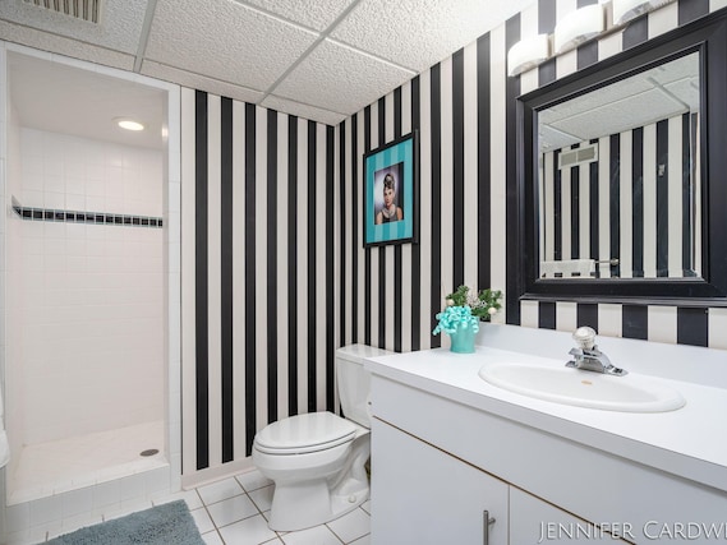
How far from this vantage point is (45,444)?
247 cm

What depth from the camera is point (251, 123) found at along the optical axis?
7.57 ft

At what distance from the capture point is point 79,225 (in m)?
2.65

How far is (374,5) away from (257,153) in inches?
45.0

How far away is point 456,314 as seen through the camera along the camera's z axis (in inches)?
59.6

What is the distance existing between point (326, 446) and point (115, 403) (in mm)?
1923

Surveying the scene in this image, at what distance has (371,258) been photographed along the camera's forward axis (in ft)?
7.55

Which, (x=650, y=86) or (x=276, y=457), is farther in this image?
(x=276, y=457)

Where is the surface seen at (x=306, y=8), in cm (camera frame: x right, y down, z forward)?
(-22, -101, 148)

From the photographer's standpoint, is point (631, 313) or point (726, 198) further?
point (631, 313)

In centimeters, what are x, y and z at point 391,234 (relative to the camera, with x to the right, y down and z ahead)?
(15, -21, 212)

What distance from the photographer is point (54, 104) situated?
7.05 ft

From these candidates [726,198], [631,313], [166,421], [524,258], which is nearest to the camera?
[726,198]

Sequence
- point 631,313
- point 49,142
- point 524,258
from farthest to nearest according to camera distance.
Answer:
point 49,142, point 524,258, point 631,313

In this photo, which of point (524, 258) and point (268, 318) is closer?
point (524, 258)

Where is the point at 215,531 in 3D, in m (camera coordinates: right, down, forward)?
(-0.66, 1.15, 1.71)

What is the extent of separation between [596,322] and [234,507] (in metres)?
1.83

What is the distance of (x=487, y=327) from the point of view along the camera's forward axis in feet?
5.25

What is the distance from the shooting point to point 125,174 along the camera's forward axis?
2.82 metres

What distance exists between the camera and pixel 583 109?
52.9 inches

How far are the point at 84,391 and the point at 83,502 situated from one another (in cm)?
108

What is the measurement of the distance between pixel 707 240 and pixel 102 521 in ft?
8.44

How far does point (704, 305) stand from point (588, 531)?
69 centimetres
